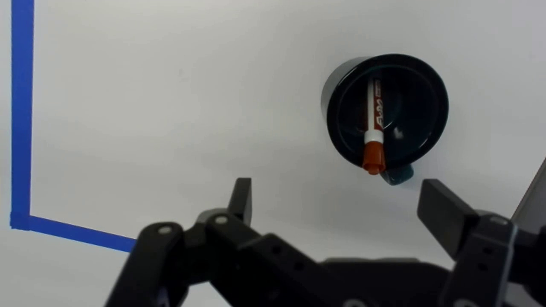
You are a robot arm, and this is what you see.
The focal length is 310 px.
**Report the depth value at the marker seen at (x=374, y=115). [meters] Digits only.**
0.286

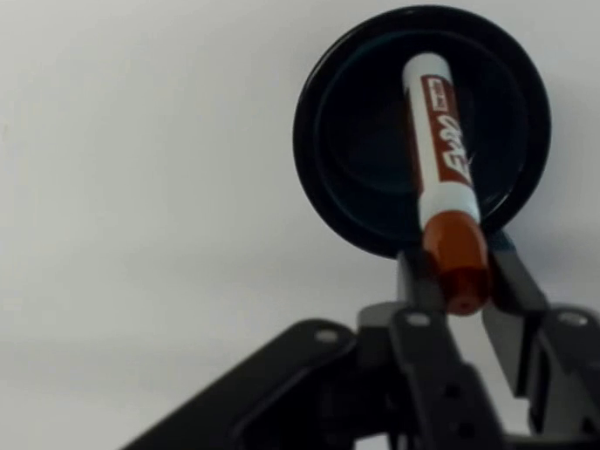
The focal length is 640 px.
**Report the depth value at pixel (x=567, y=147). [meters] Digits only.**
0.341

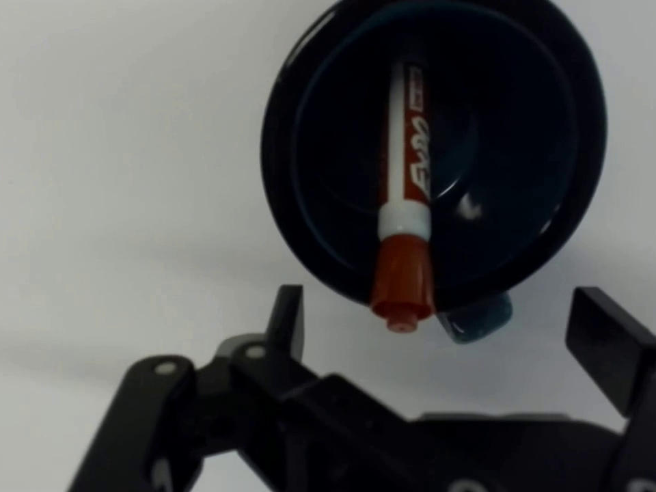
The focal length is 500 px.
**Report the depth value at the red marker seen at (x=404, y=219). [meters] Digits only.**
0.154

